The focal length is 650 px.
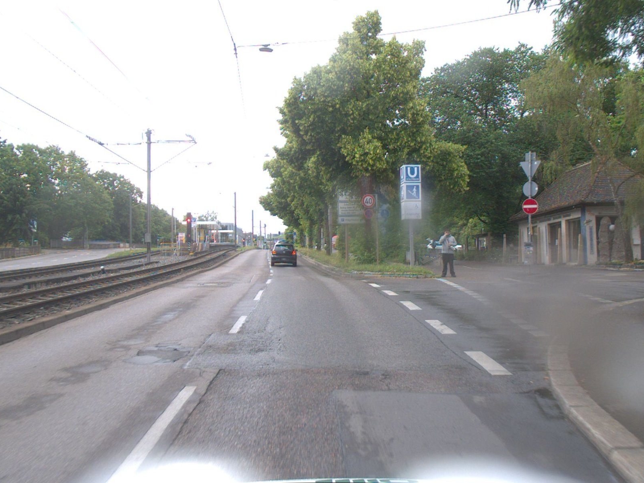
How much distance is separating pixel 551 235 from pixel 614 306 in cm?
2783

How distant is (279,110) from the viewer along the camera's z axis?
32.4 metres

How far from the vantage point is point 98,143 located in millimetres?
39456

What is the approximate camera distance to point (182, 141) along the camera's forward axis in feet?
133

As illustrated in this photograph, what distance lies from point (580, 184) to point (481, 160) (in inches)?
325

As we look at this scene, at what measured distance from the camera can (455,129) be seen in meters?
46.1

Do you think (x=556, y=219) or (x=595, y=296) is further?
(x=556, y=219)

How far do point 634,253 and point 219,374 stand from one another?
1272 inches

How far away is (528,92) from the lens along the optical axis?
32.7 m

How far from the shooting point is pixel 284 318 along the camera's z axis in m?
12.0

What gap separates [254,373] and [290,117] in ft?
83.5

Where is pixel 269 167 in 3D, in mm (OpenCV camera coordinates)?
(-4338, -5793, 53391)

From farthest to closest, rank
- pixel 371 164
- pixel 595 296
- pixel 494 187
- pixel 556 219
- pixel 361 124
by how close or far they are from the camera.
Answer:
pixel 494 187, pixel 556 219, pixel 361 124, pixel 371 164, pixel 595 296

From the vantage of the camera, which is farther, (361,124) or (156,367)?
(361,124)

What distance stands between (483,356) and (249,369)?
121 inches

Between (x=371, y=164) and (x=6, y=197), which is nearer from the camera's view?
(x=371, y=164)

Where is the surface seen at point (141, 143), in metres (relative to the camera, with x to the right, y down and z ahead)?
(-11.15, -5.74, 40.32)

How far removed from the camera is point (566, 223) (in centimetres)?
3656

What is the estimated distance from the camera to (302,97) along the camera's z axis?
31400mm

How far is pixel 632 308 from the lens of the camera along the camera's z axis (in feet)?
39.5

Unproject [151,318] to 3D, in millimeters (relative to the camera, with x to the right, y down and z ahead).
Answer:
(-3108, 1344, 11934)

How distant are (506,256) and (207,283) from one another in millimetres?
29406

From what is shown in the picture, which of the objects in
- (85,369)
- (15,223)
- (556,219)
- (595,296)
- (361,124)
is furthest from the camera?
(15,223)
